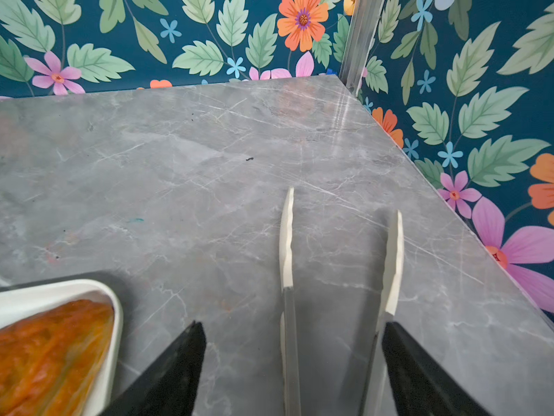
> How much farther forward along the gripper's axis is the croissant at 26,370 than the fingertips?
Around 0.9 centimetres to go.
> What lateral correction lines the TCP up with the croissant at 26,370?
13.3 centimetres left.
